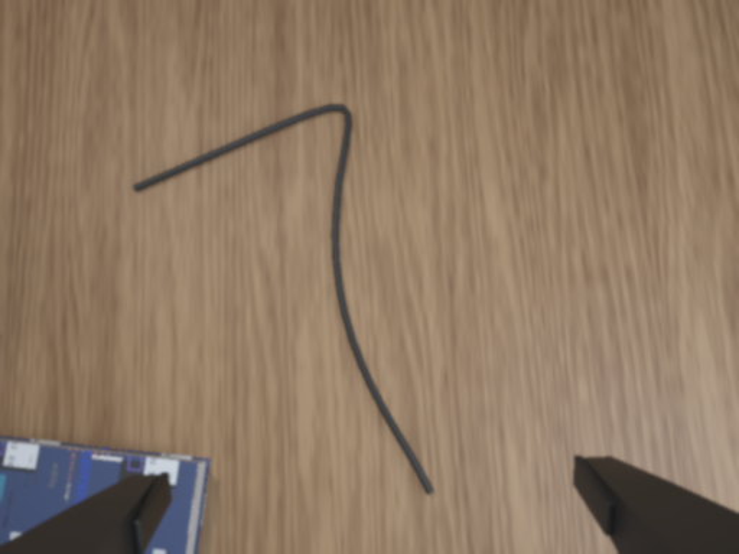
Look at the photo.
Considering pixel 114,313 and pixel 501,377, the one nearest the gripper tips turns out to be pixel 501,377.
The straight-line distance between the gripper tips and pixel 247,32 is 336mm.
